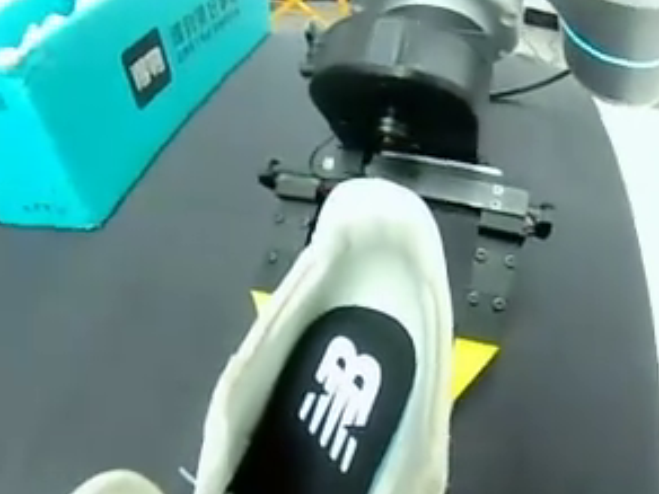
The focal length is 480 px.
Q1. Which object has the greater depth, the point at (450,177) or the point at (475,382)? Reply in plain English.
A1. Of the point at (450,177) and the point at (475,382), the one sitting further away is the point at (475,382).

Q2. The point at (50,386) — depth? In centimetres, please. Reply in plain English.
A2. The distance from the camera to the point at (50,386) comes out to 25 centimetres.

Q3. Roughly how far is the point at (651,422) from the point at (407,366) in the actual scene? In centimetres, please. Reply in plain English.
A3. distance from the point at (651,422) to the point at (407,366) is roughly 16 centimetres

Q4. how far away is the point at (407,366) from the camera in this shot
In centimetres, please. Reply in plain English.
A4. From the lens, the point at (407,366) is about 20 centimetres away.

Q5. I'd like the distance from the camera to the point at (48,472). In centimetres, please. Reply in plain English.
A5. Along the camera's viewing axis, the point at (48,472) is 21 centimetres out.

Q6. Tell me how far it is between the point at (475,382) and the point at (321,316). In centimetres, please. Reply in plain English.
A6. The point at (475,382) and the point at (321,316) sit about 9 centimetres from each other.

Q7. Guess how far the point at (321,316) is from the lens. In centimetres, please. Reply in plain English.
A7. The estimated depth of the point at (321,316) from the camera is 22 centimetres.

